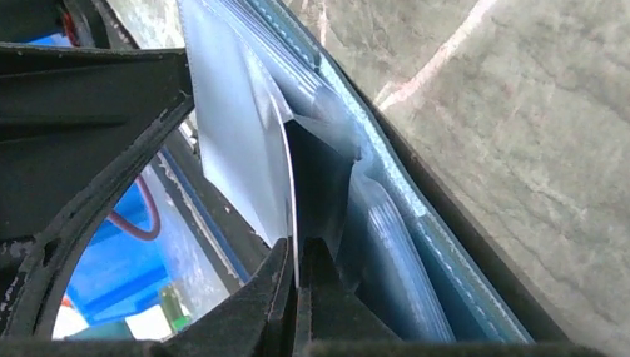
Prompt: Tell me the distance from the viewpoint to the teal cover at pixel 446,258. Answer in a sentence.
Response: Its depth is about 10.3 cm.

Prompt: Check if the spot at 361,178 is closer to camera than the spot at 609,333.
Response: no

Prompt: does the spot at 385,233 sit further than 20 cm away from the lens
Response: no

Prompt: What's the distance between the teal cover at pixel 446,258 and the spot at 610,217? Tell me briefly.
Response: About 3.6 cm, straight-line.

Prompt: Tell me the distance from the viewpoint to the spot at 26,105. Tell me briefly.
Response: Somewhere near 16.6 cm.

